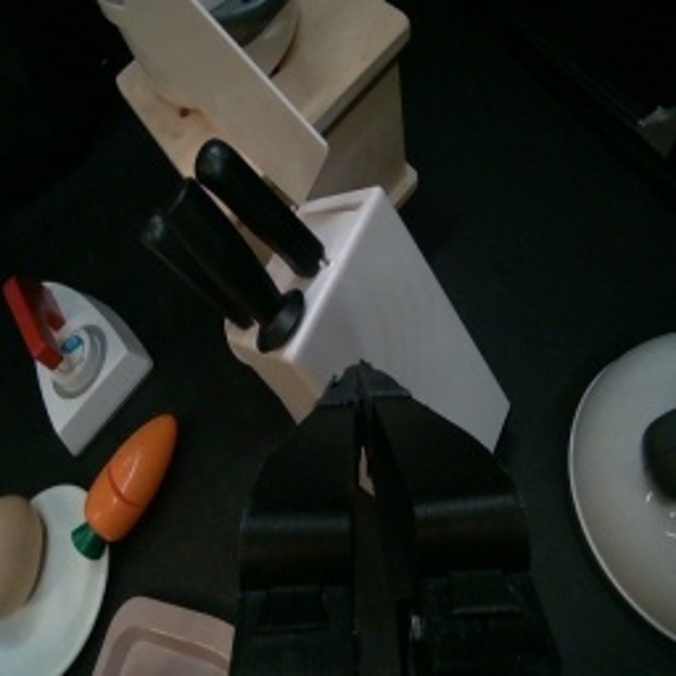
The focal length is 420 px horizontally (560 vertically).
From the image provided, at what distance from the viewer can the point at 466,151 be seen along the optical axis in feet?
1.080

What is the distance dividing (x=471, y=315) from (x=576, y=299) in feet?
0.218

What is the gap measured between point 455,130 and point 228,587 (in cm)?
30.4

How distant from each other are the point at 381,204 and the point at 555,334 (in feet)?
0.510

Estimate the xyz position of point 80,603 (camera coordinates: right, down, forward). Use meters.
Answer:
(-0.165, 0.127, 0.261)

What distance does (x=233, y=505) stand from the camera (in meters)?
0.265

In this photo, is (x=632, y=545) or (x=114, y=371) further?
(x=114, y=371)

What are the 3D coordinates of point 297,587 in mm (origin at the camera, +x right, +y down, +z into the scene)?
(-7, 33, 72)

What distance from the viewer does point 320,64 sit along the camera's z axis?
228mm

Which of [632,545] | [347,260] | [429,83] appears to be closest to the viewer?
[347,260]

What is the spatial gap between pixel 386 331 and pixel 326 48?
0.136 m

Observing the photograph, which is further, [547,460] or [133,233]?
[133,233]

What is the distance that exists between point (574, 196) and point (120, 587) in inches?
14.38

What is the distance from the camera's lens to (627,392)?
8.57 inches

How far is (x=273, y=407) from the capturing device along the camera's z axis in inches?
11.17

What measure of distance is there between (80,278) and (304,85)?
0.868ft

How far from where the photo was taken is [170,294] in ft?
1.113

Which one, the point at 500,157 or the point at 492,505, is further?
the point at 500,157

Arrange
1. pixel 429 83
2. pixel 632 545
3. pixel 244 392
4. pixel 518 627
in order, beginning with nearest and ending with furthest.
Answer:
pixel 518 627, pixel 632 545, pixel 244 392, pixel 429 83

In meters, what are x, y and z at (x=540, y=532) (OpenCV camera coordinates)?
(0.108, 0.080, 0.222)

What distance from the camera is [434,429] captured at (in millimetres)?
96

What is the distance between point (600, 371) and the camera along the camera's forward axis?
0.246 metres

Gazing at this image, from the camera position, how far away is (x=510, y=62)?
356mm
